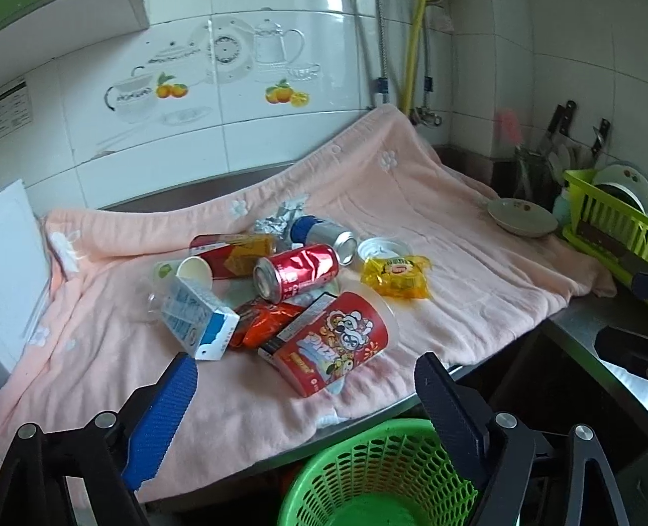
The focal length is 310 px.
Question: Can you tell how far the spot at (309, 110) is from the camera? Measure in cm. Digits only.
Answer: 63.6

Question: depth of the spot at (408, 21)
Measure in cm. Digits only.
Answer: 59.8

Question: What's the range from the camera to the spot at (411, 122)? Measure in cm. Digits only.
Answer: 75.2

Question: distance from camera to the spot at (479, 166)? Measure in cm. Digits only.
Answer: 76.2

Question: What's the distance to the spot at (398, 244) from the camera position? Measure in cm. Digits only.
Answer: 53.9

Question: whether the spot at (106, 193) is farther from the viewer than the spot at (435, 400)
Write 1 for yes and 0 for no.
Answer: 1

